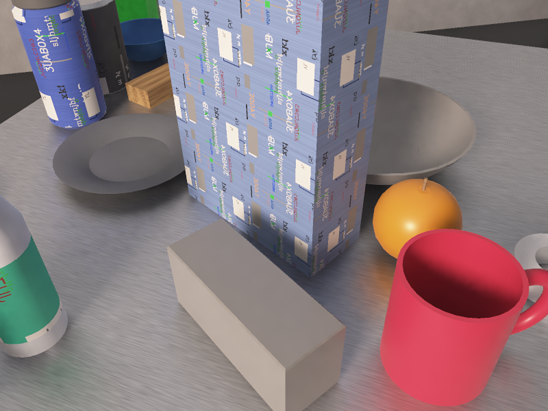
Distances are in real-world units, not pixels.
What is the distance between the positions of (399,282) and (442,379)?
0.064 m

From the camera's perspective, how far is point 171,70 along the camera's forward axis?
1.261 ft

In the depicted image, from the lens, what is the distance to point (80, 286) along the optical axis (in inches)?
15.05

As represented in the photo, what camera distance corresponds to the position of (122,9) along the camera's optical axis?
8.270 ft

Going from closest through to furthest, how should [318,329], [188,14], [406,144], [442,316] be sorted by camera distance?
1. [442,316]
2. [318,329]
3. [188,14]
4. [406,144]

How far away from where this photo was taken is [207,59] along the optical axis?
0.345 meters

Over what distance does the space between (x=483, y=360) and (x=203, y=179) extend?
10.20 inches

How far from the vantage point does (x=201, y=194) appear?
0.448m

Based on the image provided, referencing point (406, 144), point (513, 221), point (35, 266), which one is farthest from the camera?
point (406, 144)

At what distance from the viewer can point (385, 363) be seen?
0.321 m

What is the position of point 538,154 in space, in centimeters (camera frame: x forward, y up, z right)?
(50.8, 5.2, 26.8)

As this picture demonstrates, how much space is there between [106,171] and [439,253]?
1.070 feet

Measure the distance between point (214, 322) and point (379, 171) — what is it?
240mm

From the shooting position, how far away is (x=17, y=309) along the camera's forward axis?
0.308 meters

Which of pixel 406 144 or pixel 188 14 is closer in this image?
pixel 188 14

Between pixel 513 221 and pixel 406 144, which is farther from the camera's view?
pixel 406 144

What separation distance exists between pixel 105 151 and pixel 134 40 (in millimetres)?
281

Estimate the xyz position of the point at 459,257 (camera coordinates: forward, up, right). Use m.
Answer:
(0.314, -0.032, 0.116)

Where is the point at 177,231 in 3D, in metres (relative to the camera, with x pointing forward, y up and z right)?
(0.428, -0.023, -0.083)

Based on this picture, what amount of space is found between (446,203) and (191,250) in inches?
7.27

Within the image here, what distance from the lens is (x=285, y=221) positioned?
37.2 centimetres

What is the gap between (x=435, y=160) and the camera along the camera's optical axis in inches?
18.95

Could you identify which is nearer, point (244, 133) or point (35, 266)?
point (35, 266)
